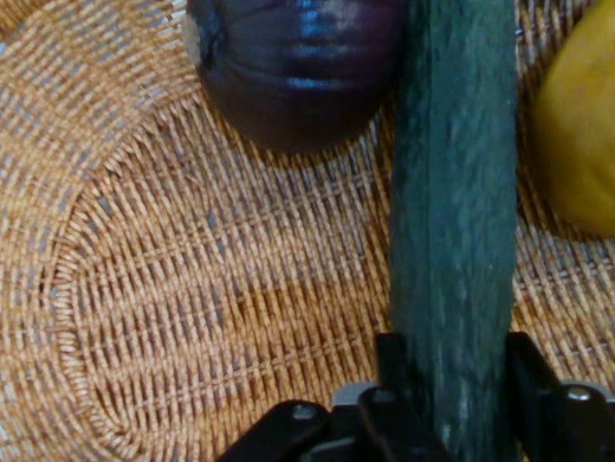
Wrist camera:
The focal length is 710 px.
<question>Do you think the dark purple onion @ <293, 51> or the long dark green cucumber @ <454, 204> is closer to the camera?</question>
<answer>the long dark green cucumber</answer>
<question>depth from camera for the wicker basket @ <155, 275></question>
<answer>~29.7 cm</answer>
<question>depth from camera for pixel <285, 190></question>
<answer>~28.9 cm</answer>
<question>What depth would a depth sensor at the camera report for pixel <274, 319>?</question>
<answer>~28.2 cm</answer>
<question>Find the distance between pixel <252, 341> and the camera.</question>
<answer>~28.0 cm</answer>
